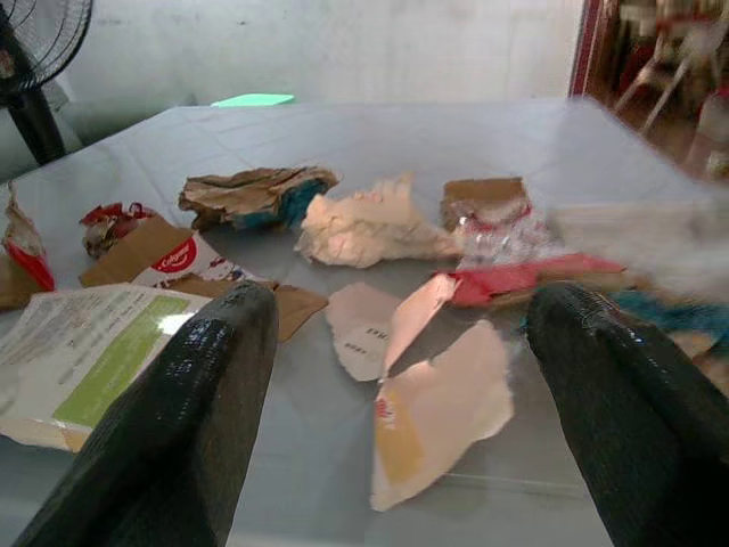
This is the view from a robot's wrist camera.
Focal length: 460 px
So which is further, the surface at [148, 243] or the green-and-white packet at [80, 354]?
surface at [148, 243]
So which is further, the surface at [229, 351] or the surface at [451, 381]?
surface at [451, 381]
So which is further, the surface at [357, 197] or the surface at [127, 354]?
surface at [357, 197]
So which is further, the surface at [210, 407] or the surface at [579, 247]?
surface at [579, 247]
Could you work out the distance between the green-and-white packet at [80, 354] and the surface at [357, 197], in metres? Round it. Digits only.
0.19
What is the true 3D distance from the surface at [148, 243] to the surface at [579, 247], in metres? Round it. Digits only.
0.30
Find the real distance, not the image one, between the surface at [451, 381] and the surface at [229, 351]. [metres] Round it. Digits only.
0.15
